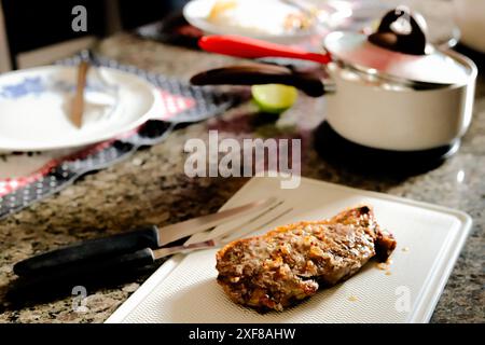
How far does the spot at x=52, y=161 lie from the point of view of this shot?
The camera is 104.4 centimetres from the spot at x=52, y=161.
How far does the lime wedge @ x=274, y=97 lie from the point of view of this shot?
The camera is 116.9 centimetres from the lime wedge @ x=274, y=97.
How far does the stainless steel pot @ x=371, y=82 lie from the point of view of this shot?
The camera is 98.1 centimetres from the stainless steel pot @ x=371, y=82.
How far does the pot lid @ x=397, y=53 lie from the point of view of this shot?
The camera is 99.8 centimetres from the pot lid @ x=397, y=53.
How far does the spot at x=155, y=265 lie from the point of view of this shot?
The camera is 87.1 centimetres from the spot at x=155, y=265.
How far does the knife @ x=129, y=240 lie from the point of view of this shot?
The camera is 85.9 centimetres from the knife @ x=129, y=240.
